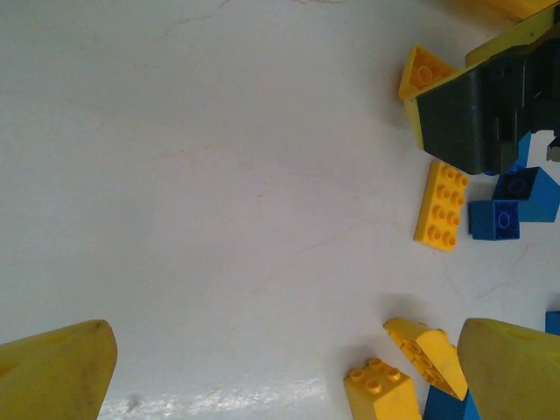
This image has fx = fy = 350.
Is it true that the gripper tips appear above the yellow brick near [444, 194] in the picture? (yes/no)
No
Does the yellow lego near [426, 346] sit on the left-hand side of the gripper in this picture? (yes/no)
No
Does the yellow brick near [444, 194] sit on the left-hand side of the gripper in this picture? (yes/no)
No
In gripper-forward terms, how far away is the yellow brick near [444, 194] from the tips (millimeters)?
171 millimeters
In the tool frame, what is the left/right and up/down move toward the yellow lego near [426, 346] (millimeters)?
92 millimeters to the right, 103 millimeters down
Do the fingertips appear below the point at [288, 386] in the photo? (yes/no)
No
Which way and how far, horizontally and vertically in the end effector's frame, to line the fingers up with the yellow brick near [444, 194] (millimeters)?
121 millimeters to the right, 31 millimeters down
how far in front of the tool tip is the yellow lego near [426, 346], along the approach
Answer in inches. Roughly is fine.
4 inches
